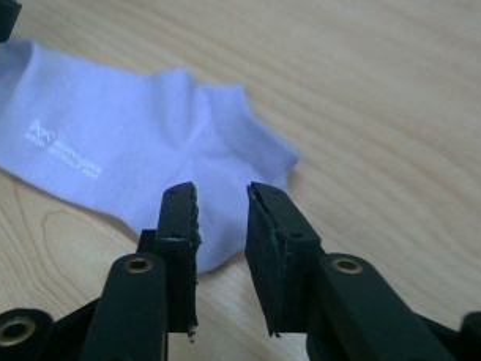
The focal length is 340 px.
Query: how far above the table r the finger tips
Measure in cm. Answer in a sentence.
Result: The fingertips are 2.9 cm off the table.
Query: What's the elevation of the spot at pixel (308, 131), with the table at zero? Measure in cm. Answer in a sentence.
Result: Measured up from the table, the spot at pixel (308, 131) is at 0.0 cm.
